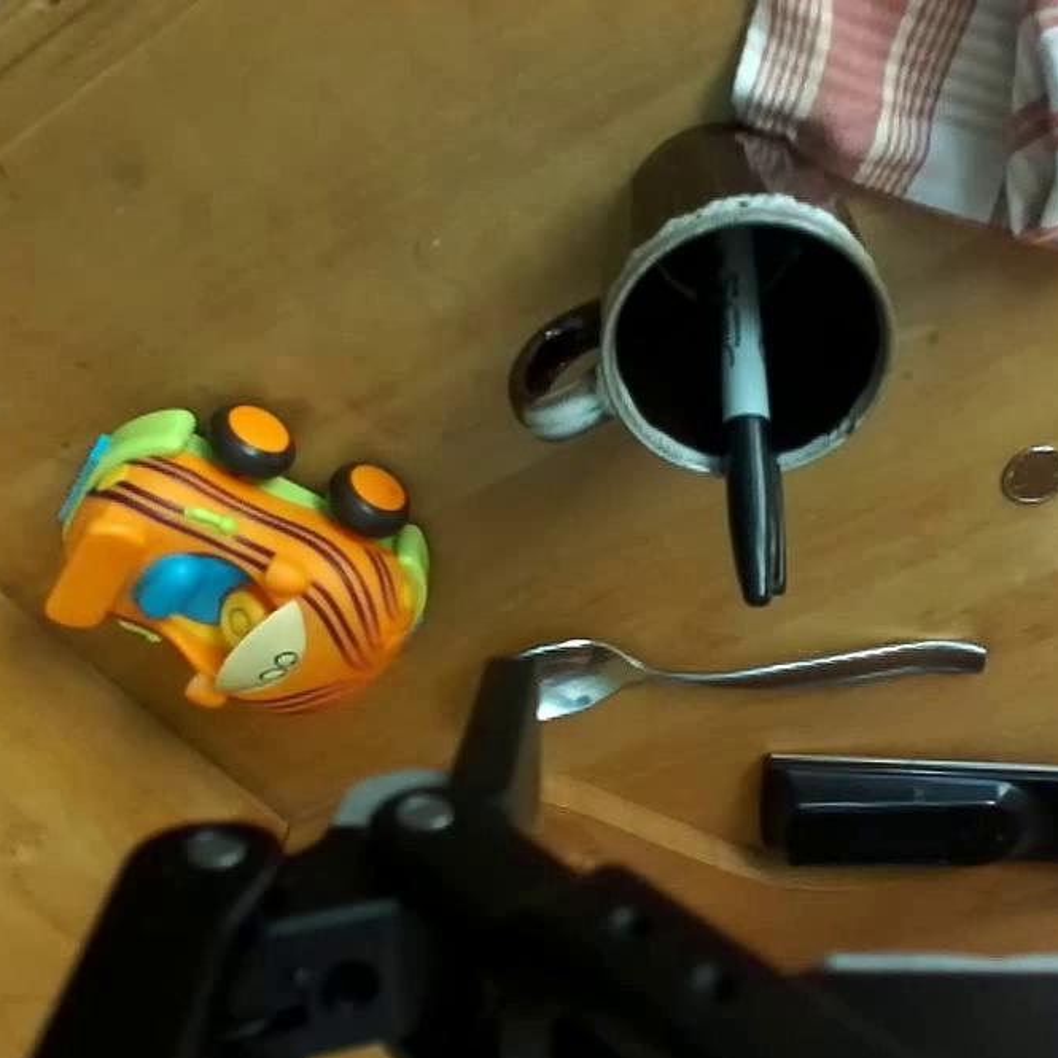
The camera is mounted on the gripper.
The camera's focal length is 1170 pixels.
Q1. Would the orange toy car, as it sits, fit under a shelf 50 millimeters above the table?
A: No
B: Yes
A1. A

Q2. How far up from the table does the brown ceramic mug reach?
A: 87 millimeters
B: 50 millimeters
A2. A

